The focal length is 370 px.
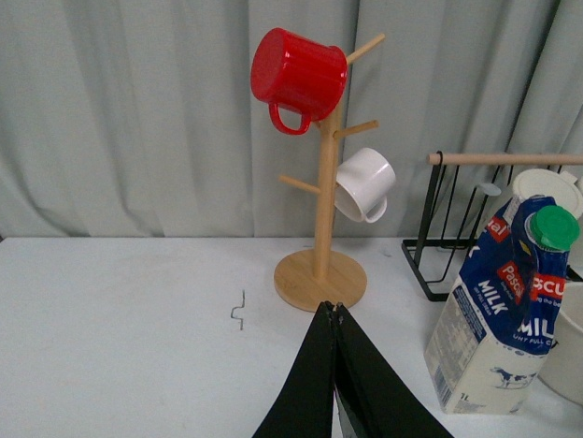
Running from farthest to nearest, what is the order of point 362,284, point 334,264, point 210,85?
point 334,264 > point 362,284 > point 210,85

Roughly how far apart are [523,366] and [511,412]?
9.2 cm

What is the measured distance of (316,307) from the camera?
0.449 metres

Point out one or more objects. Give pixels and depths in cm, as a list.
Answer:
- milk (501, 319): 28.5 cm

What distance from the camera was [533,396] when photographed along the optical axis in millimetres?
362

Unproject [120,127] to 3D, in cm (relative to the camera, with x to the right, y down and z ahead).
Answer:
(-22.0, -11.7, 47.9)

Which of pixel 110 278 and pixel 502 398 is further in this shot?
pixel 110 278

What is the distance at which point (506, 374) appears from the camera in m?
0.291

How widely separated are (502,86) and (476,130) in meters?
0.059

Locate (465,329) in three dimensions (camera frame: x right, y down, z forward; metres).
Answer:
(0.149, 0.095, 0.315)

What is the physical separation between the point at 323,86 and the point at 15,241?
548 millimetres

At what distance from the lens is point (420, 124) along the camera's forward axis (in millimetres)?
489

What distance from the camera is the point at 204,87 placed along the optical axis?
449 mm

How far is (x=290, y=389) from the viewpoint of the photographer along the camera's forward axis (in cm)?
6.7

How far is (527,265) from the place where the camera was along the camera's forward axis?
0.914ft

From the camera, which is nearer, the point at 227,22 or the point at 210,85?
the point at 227,22

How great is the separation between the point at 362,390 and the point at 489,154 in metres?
0.477

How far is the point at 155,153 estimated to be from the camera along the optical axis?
0.488m
